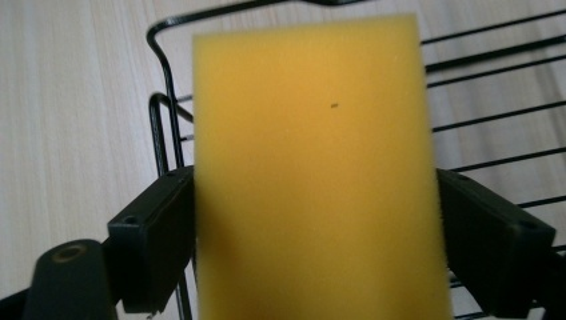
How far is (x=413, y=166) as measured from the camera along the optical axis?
0.08 meters

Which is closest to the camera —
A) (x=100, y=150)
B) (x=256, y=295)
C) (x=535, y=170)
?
(x=256, y=295)

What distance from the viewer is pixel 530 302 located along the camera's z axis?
0.06 m

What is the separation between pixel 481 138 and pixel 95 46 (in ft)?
0.72

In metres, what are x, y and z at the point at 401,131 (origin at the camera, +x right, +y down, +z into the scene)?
(0.031, -0.007, 0.076)

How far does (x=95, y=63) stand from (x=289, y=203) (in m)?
0.16

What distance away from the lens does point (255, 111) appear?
0.08 metres

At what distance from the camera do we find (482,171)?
143 mm

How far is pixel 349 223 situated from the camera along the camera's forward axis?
0.246 ft

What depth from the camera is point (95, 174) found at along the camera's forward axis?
6.30 inches

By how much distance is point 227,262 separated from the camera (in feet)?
0.25

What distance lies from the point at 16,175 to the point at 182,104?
0.10 metres

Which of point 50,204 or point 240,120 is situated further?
point 50,204

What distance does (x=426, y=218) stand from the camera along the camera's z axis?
76 mm

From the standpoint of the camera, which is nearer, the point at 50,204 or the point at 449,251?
the point at 449,251

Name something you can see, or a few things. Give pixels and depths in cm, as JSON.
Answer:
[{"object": "sponge", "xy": [314, 174], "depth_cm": 7.6}]

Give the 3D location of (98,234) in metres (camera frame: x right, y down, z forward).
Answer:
(-0.100, 0.040, 0.156)

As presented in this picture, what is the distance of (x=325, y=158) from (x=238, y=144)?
0.02 meters
